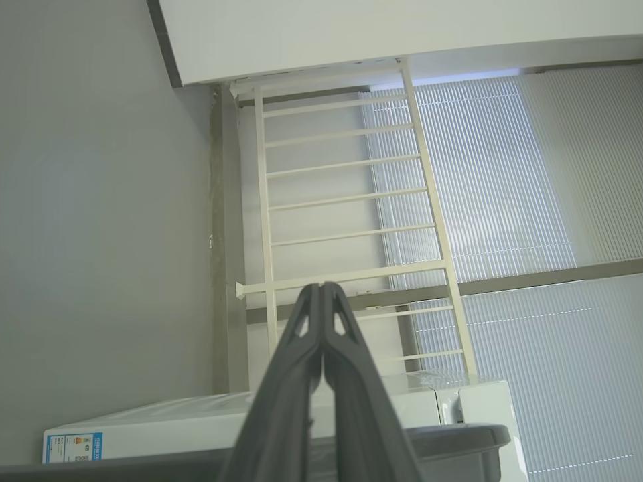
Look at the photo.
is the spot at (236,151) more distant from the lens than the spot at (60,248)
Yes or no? yes
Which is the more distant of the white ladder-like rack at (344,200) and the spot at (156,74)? the white ladder-like rack at (344,200)
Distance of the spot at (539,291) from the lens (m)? 1.31m
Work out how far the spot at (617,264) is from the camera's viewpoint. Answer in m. 1.30m
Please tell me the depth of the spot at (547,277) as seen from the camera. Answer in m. 1.32m
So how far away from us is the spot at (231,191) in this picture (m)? 1.49m
